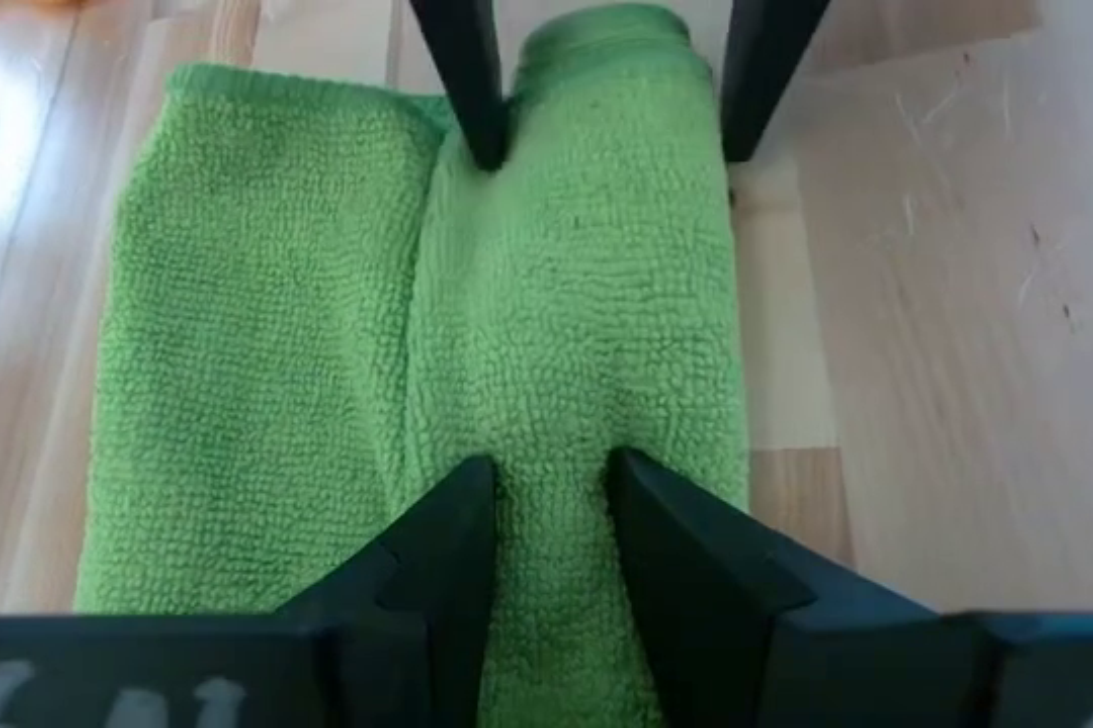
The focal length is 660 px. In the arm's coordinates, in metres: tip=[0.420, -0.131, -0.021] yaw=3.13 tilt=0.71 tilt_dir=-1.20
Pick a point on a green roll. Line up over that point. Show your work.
Green roll: pixel (547, 435)
Where the gripper would land: (551, 484)
Gap right in the picture ≈ 0.002 m
Gap up in the picture ≈ 0.007 m
Picture right, in the arm's axes = (cos(yaw), sin(yaw)) = (cos(3.13), sin(3.13)) = (-1.000, 0.012)
Picture up, in the arm's axes = (-sin(yaw), cos(yaw)) = (-0.012, -1.000)
Move = gap right × picture right + gap up × picture up = 0.002 × (-1.000, 0.012) + 0.007 × (-0.012, -1.000) = (-0.002, -0.007) m
New position = tip + move = (0.420, -0.131) + (-0.002, -0.007) = (0.418, -0.138) m
Distance to move = √((-0.002)² + (-0.007)²) = 0.007 m
Lined up before the move (within 0.02 m)? 0.007 < 0.02, so yes
